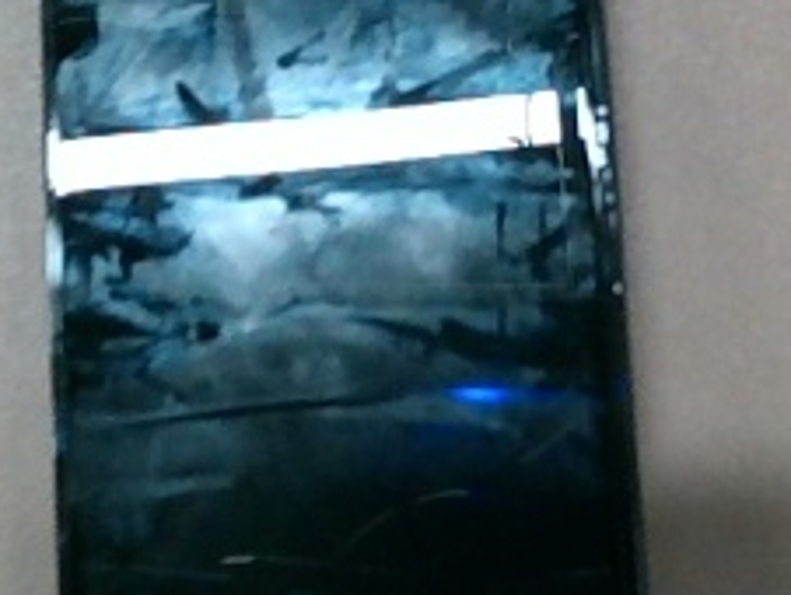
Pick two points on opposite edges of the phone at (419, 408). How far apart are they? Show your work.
Physical span: about 7.0 cm
Endpoints: (58, 421), (632, 401)
Span in the image = sqrt((632 - 58)^2 + (421 - 401)^2) = 574 px
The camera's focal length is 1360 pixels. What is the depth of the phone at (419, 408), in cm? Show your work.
Depth = focal length * physical span / span in the image = 1360 * 7.0 / 574 = 16.6 cm
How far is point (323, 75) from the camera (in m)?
0.168
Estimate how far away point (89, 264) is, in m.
0.168
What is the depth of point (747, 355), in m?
0.178
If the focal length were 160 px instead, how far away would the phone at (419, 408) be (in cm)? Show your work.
Depth = focal length * physical span / span in the image = 160 * 7.0 / 574 = 2.0 cm
